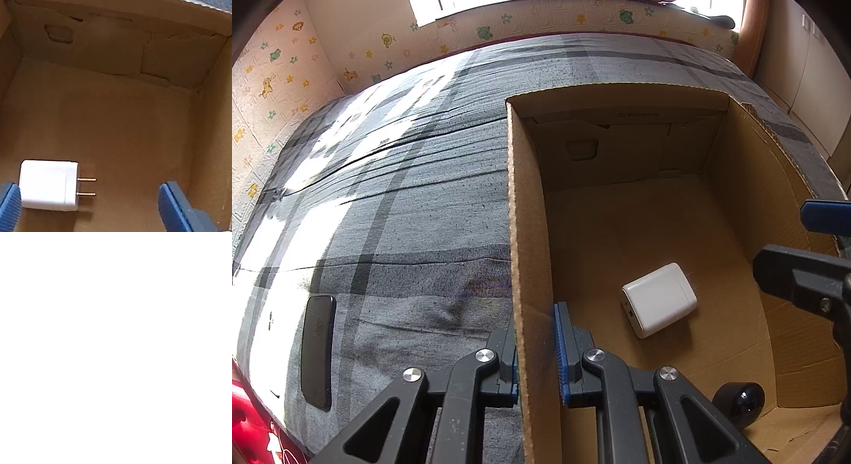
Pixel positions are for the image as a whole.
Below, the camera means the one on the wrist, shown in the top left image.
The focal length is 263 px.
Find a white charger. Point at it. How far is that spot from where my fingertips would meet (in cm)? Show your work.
Where the fingertips would meet: pixel (93, 189), depth ≈ 12.9 cm
White charger: pixel (49, 190), depth ≈ 21.1 cm
Ahead = object depth − fingertip depth = 21.1 − 12.9 = 8.2 cm
Right of the fingertips ≈ -3.6 cm
Down from the fingertips ≈ 2.4 cm
Total distance = √(ahead² + right² + down²) = √(8.2² + (-3.6)² + 2.4²) = 9.3 cm
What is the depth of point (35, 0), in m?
0.21
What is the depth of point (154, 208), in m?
0.23
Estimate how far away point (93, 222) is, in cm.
22.4
